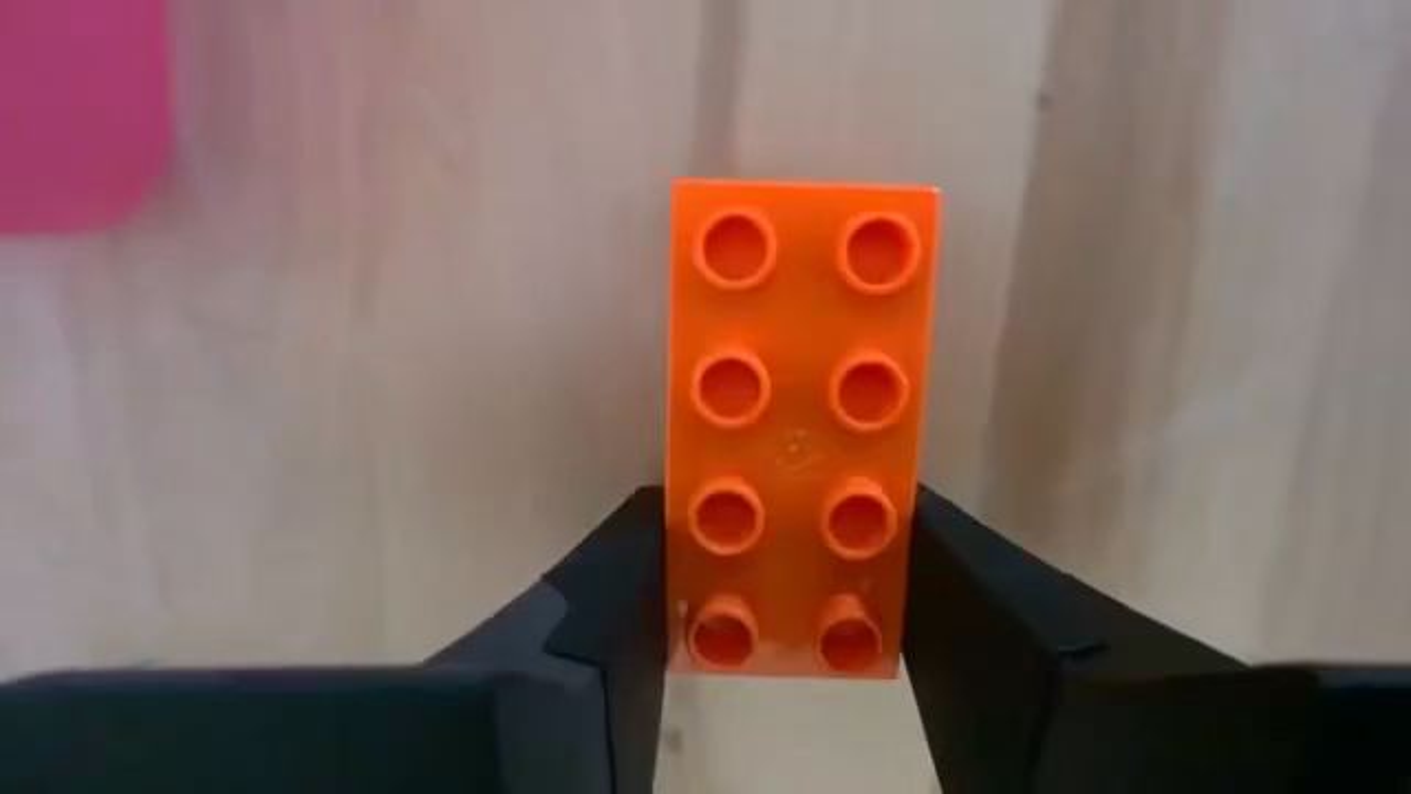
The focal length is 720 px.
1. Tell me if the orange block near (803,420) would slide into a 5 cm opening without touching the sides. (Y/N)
Y.
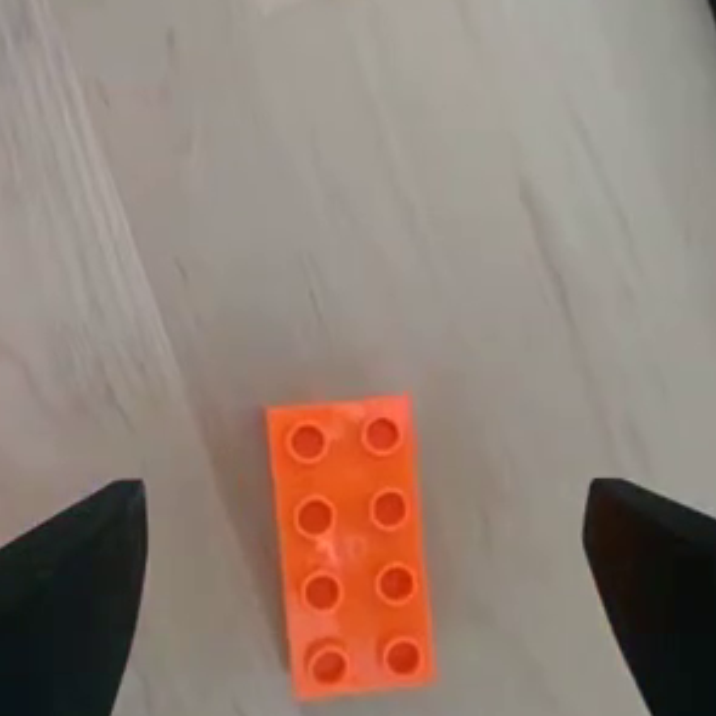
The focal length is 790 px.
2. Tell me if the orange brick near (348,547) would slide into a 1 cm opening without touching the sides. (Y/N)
N.
